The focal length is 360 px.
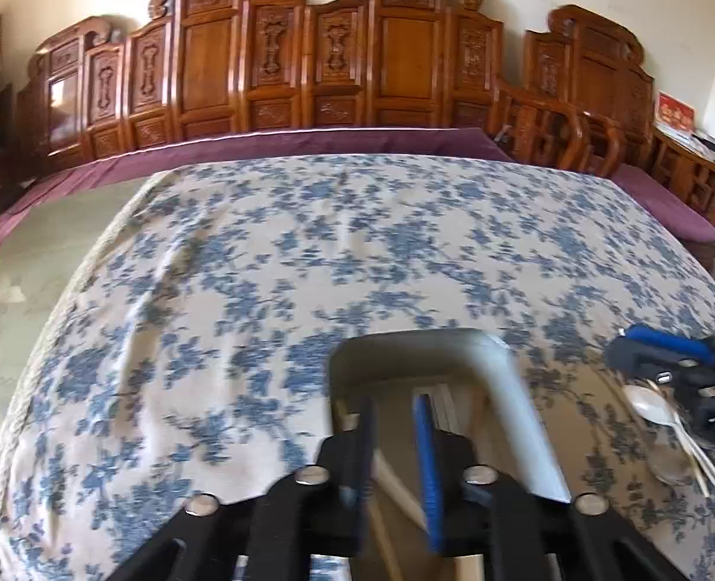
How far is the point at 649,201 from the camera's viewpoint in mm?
833

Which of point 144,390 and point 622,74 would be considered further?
point 622,74

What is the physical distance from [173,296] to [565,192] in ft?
2.118

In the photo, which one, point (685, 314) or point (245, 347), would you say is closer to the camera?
point (245, 347)

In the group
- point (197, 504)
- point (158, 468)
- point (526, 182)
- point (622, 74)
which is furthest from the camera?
point (622, 74)

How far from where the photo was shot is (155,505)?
0.608 feet

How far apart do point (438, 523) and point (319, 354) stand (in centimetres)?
23.3

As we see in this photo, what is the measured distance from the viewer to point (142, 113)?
3.544ft

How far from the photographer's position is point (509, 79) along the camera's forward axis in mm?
1141

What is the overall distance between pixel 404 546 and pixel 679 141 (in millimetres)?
1865

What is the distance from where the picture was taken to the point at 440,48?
105.2cm

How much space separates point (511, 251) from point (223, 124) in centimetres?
113.7

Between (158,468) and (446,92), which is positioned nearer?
(158,468)

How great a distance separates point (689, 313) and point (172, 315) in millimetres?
628

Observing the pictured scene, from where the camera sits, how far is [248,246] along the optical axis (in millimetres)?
407

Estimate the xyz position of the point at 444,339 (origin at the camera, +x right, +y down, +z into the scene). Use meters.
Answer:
(0.060, 0.033, 0.242)

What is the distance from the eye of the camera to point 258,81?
1.083 metres

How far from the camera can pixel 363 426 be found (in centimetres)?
10.3

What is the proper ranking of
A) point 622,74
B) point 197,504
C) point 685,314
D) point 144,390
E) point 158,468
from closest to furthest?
point 197,504 < point 158,468 < point 144,390 < point 685,314 < point 622,74

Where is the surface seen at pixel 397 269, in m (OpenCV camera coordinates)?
(0.041, -0.022, 0.371)

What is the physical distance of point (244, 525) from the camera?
66 mm

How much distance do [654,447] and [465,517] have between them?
0.281m

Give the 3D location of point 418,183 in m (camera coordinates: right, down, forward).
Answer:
(0.092, -0.167, 0.542)
